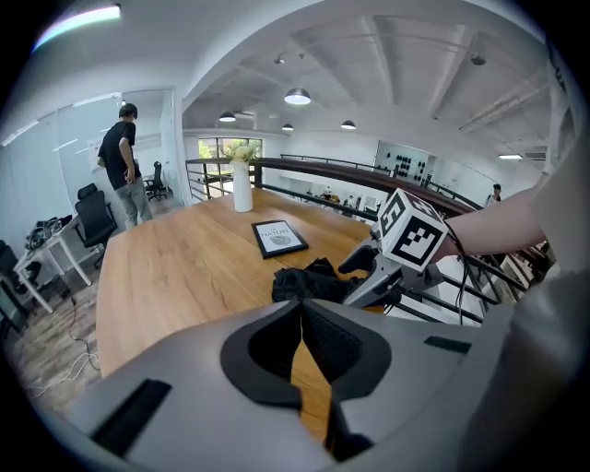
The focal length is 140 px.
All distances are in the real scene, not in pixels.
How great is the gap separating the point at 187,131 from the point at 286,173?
4.510 meters

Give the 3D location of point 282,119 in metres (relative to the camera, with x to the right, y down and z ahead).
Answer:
(-0.557, -4.641, 4.678)

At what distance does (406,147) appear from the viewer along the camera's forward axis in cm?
380.6

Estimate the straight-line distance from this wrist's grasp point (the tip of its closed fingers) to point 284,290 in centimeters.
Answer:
15.6

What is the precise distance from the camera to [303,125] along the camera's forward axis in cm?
503.5

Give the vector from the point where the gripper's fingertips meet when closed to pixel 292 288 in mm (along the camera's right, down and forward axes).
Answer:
(-15, 49, 144)

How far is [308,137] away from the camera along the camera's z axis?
528.8 cm

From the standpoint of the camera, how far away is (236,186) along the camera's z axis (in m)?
0.587

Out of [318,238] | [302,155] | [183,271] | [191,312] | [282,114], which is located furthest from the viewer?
[302,155]

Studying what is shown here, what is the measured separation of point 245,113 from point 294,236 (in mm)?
5297

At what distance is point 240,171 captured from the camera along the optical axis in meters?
0.552

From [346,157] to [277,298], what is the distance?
239.87 inches

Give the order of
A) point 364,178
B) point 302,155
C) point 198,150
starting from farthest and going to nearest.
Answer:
point 302,155
point 198,150
point 364,178

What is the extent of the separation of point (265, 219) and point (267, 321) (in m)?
0.545

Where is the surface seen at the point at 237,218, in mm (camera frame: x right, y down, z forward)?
(-258, -66, 581)

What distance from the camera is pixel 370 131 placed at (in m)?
3.996

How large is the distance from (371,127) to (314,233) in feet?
18.677

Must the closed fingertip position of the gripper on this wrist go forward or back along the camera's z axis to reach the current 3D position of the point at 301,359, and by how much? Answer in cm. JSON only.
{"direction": "forward", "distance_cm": 8.0}

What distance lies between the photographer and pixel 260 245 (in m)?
0.427

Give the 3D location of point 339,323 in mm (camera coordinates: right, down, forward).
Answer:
(25, 51, 69)

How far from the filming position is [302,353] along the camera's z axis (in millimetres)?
199

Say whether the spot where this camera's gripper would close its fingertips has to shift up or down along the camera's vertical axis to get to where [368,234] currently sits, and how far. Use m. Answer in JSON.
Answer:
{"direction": "up", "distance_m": 0.051}

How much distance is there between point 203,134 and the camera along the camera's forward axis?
353.1 cm

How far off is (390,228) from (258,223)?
0.473 m

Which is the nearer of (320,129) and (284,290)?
(284,290)

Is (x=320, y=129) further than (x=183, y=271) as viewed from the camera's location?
Yes

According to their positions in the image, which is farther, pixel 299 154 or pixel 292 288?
pixel 299 154
